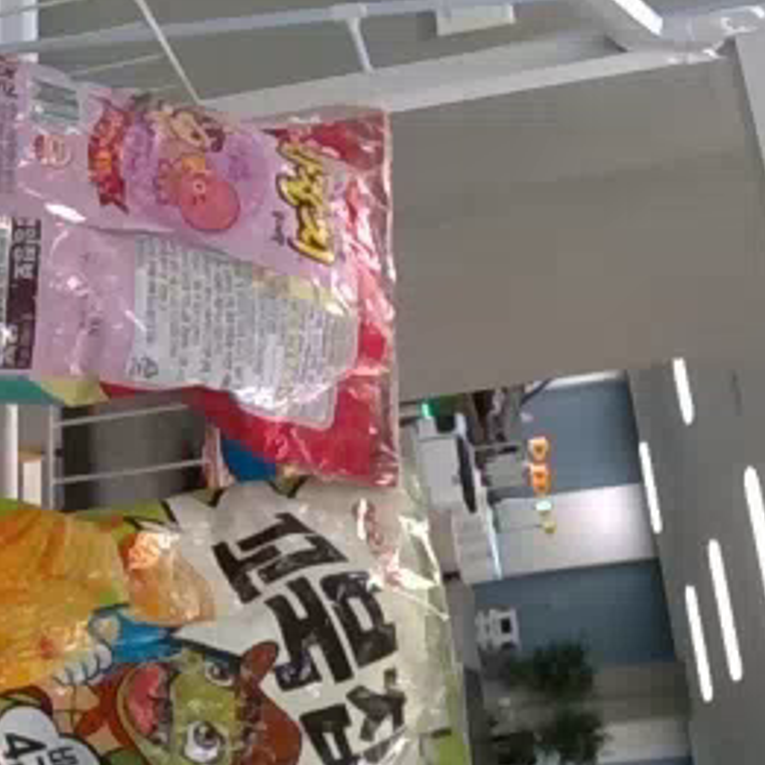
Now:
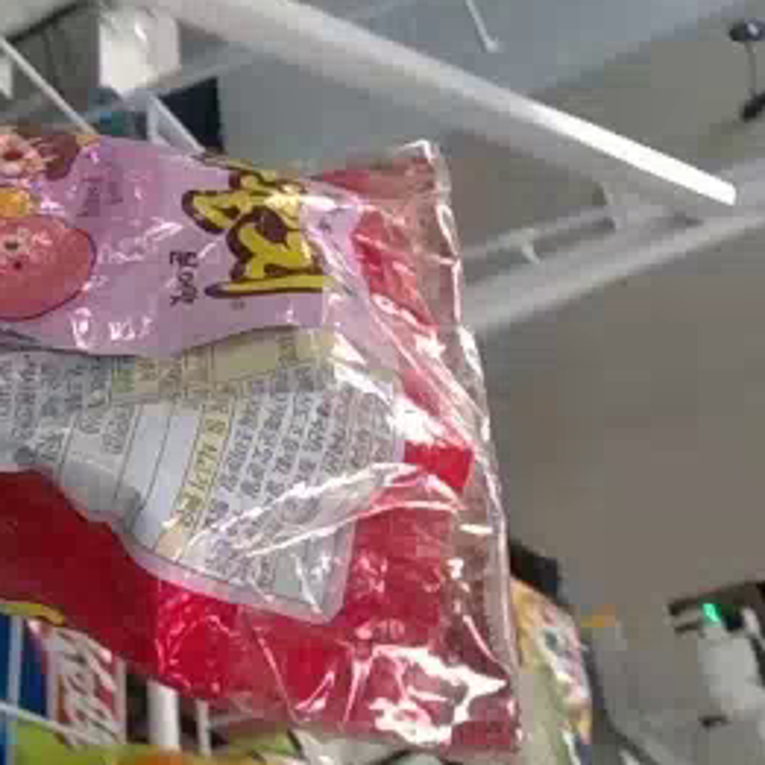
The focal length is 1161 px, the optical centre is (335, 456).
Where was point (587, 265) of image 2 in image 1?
[507, 70]
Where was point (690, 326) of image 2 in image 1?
[491, 136]
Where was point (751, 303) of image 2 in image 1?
[553, 124]
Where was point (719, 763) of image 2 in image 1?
hidden
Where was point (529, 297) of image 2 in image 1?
[441, 91]
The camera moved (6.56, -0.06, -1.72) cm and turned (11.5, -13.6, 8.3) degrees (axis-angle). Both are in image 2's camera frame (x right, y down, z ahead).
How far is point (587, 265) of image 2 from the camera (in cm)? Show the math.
In image 1: (507, 70)
Lens distortion: small
Corrected for the turn = (507, 70) rotated by (-11.5, 13.6, -8.3) degrees = (745, 260)
Disparity in x = 745 - 587 = 158 px
Pixels from centre = 745 - 335 = 410 px
Depth = (focal length × move right - pixels from centre × move ahead) / disparity = (1161 × 6.56 - 410 × (-1.72)) / 158 = (7616.16 - (-705.2)) / 158 = 8321.36 / 158 = 52.7 cm
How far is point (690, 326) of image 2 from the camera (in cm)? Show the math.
In image 1: (491, 136)
Lens distortion: small
Corrected for the turn = (491, 136) rotated by (-11.5, 13.6, -8.3) degrees = (741, 326)
Disparity in x = 741 - 690 = 51 px
Pixels from centre = 741 - 335 = 406 px
Depth = (focal length × move right - pixels from centre × move ahead) / disparity = (1161 × 6.56 - 406 × (-1.72)) / 51 = (7616.16 - (-698.32)) / 51 = 8314.48 / 51 = 163.0 cm
